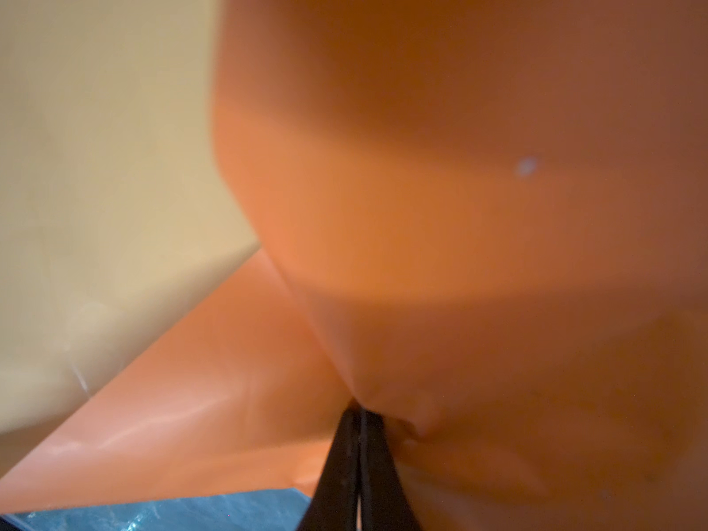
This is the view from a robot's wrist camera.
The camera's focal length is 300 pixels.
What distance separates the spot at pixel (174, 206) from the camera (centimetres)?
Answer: 8.3cm.
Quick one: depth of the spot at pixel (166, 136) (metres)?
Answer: 0.077m.
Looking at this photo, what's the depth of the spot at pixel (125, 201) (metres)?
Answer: 0.087m.
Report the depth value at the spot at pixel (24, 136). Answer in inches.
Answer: 3.6in.
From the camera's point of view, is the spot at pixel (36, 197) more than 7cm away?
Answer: Yes.
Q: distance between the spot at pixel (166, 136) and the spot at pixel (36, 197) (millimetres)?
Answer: 57mm.
